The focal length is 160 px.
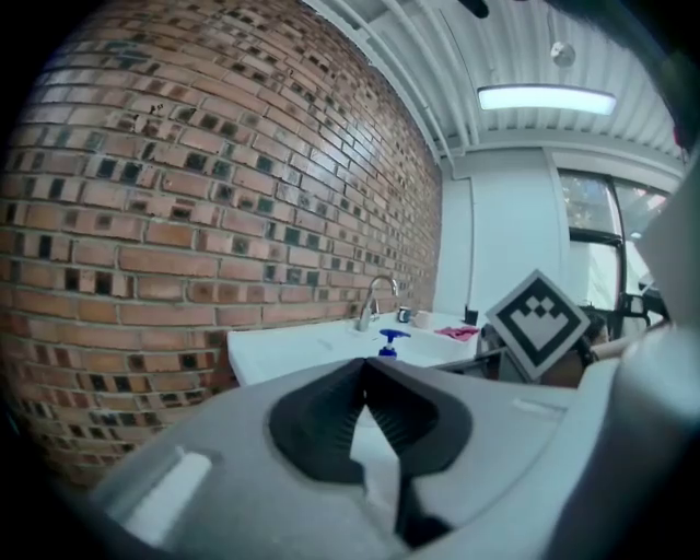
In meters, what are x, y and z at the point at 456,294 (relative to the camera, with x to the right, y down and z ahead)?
(1.063, 0.178, 1.593)

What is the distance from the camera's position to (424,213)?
1.29 metres

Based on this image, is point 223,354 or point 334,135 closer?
point 223,354

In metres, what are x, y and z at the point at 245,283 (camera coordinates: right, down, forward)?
(-0.291, 0.015, 0.382)

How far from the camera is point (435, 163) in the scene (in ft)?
4.95

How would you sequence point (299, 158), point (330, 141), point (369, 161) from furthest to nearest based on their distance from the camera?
point (369, 161), point (330, 141), point (299, 158)

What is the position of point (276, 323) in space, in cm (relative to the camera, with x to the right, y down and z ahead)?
(-24.4, 13.7, 45.8)

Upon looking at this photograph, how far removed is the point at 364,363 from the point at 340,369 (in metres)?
0.02

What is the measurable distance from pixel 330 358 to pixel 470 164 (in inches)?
94.08

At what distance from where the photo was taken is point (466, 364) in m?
0.11

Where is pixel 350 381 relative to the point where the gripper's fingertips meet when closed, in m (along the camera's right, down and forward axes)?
(-0.012, 0.006, -0.025)

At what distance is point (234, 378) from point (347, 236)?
0.62m

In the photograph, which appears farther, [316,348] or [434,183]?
[434,183]

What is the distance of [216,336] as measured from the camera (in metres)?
0.33

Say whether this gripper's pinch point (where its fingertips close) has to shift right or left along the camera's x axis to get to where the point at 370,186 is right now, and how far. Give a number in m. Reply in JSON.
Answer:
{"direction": "right", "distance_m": 0.055}

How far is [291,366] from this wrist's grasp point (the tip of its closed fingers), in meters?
0.35

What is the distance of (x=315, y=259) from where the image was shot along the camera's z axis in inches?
21.44

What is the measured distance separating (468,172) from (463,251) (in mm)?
977

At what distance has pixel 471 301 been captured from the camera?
1.48 metres

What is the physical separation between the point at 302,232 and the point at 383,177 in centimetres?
57.6

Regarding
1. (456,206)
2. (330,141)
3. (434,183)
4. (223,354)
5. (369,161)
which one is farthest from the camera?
(456,206)

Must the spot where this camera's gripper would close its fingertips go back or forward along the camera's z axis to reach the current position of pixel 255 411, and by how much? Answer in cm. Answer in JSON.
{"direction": "back", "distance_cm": 6.4}

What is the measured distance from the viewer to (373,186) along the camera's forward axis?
73.2 cm

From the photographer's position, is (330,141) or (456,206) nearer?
(330,141)

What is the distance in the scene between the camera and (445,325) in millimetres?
1068

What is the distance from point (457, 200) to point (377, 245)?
59.73 inches

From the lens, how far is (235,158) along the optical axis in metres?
0.31
